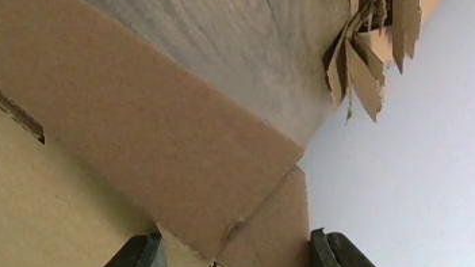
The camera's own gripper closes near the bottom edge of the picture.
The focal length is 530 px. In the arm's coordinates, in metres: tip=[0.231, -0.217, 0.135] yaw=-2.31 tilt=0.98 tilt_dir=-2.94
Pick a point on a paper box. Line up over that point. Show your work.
Paper box: pixel (61, 138)
Where the gripper would land: (237, 263)
Error right in the image ~ -0.006 m
Error up in the image ~ 0.009 m
Image right, in the arm's axes = (cos(yaw), sin(yaw)) = (cos(-2.31), sin(-2.31)) = (-0.674, -0.739)
Image up, in the arm's axes = (-sin(yaw), cos(yaw)) = (0.739, -0.674)
Move = error right * image right + error up * image up = -0.006 * (-0.674, -0.739) + 0.009 * (0.739, -0.674) = (0.011, -0.002) m
Target = tip + move = (0.231, -0.217) + (0.011, -0.002) = (0.242, -0.219) m
Length of the move = sqrt(0.011**2 + (-0.002)**2) = 0.011 m
Lined up before the move (within 0.02 m)? 0.011 < 0.02, so yes
